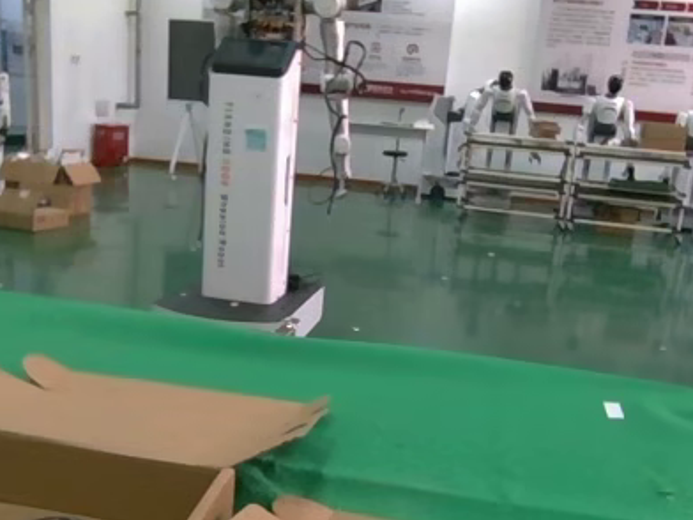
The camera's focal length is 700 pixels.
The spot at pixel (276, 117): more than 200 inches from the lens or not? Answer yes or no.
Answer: No.
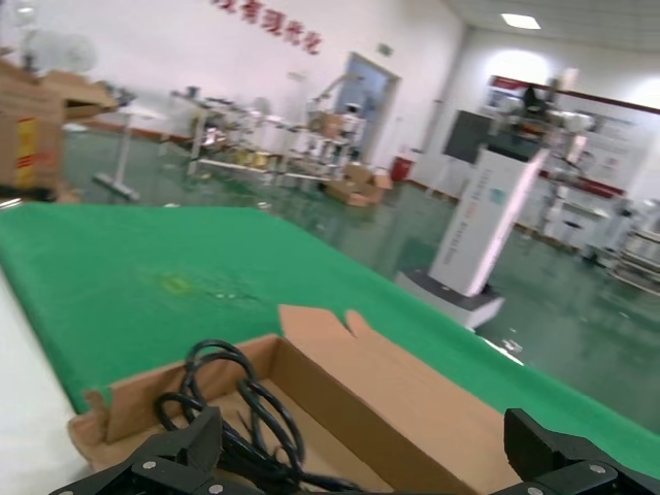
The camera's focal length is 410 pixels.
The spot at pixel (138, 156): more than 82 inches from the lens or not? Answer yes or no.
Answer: Yes.
